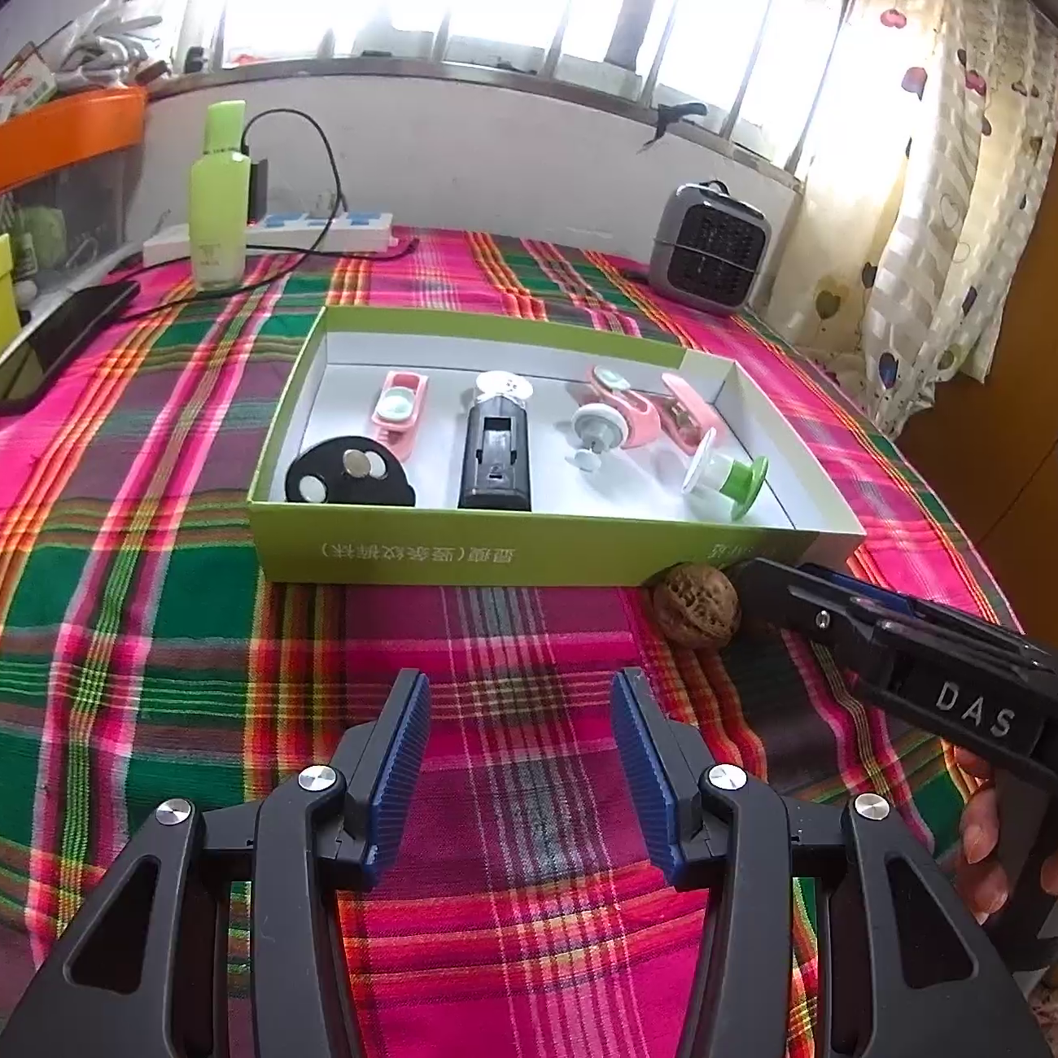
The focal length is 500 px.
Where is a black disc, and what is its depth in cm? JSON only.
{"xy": [350, 477], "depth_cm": 15.8}
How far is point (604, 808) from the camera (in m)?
0.13
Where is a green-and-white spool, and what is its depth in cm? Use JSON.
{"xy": [728, 481], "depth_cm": 20.9}
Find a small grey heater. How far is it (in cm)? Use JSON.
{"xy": [712, 245], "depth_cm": 40.9}
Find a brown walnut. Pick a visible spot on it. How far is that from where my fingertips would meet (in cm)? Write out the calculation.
Where the fingertips would meet: at (518, 684), depth ≈ 13.1 cm
Brown walnut: at (696, 607), depth ≈ 16.1 cm
Ahead = object depth − fingertip depth = 16.1 − 13.1 = 3.0 cm
Right of the fingertips ≈ 6.0 cm
Down from the fingertips ≈ -1.7 cm
Straight-line distance = √(ahead² + right² + down²) = √(3.0² + 6.0² + (-1.7)²) = 6.9 cm
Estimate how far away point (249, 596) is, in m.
0.15
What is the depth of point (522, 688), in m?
0.15
